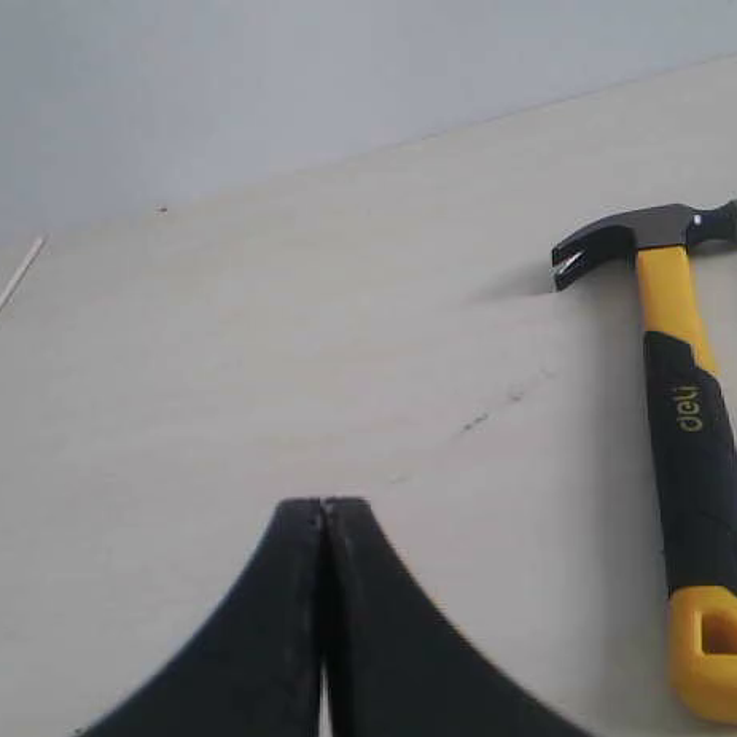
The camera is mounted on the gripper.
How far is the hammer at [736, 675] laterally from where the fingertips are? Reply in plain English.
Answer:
About 122 mm to the right, I think.
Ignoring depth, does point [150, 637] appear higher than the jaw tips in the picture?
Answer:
No.
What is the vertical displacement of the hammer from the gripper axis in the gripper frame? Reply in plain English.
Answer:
The hammer is 100 mm down.
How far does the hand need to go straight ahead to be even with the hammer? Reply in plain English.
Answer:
Something like 83 mm.
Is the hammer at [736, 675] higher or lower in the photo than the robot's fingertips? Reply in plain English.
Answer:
The hammer at [736, 675] is lower in the photo.
